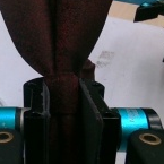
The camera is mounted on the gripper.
From where the picture was taken, the point at column 103, row 74 is about 425 mm away.
The direct distance between the point at column 41, row 117 and the cloth at column 60, row 19 works out to 37 mm.
The point at column 156, row 36 lies at a distance from the point at column 138, row 119 of about 458 mm.
Of the point at column 156, row 36 and the point at column 41, row 117, the more remote from the camera is the point at column 156, row 36.
